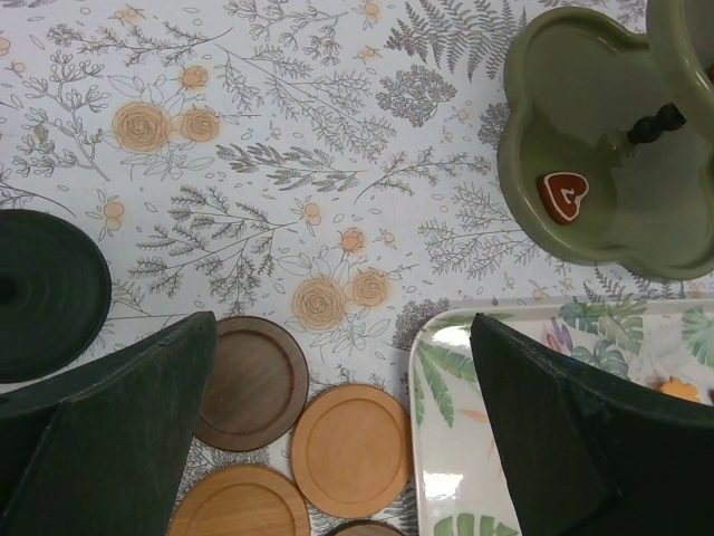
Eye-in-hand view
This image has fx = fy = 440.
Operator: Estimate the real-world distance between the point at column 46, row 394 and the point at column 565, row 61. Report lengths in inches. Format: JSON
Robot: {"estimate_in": 18.9}
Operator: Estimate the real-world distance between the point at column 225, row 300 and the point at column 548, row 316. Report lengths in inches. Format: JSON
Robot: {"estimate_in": 10.0}
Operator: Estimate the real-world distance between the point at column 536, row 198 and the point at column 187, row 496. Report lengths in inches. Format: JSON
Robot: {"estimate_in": 13.8}
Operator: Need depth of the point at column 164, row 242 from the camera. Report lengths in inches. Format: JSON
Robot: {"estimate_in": 12.0}
